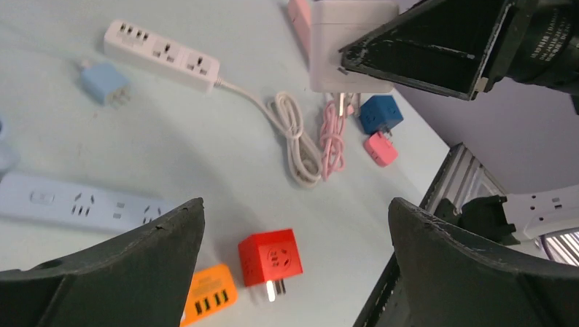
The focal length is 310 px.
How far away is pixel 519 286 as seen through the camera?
5.9 centimetres

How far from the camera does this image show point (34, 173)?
14.18 inches

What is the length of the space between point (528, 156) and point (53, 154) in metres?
0.91

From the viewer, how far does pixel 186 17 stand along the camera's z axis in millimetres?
563

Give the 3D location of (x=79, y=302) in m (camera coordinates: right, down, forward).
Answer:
(-0.043, 0.029, 0.066)

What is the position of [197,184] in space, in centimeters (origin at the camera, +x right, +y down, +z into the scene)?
(-12.7, 2.9, 44.0)

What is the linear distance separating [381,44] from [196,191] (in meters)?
0.33

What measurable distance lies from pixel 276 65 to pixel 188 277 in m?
0.54

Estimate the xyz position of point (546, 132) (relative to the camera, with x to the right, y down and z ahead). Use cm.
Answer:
(56.5, -6.9, 66.6)

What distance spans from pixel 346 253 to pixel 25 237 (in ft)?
1.34

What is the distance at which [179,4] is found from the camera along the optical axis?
0.57 m

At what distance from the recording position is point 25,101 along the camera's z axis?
1.275 feet

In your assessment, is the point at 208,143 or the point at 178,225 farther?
the point at 208,143

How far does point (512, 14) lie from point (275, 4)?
603 millimetres

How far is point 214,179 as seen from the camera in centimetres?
45.4

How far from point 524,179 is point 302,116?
591 millimetres

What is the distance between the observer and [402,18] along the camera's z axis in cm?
18.5

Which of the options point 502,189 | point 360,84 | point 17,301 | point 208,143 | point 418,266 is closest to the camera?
point 17,301

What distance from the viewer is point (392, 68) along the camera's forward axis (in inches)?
7.61

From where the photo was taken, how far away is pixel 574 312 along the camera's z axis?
5.1 centimetres

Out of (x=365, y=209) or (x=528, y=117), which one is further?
(x=528, y=117)

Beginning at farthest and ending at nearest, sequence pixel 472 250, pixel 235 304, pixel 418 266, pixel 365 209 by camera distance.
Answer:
pixel 365 209 > pixel 235 304 > pixel 418 266 > pixel 472 250
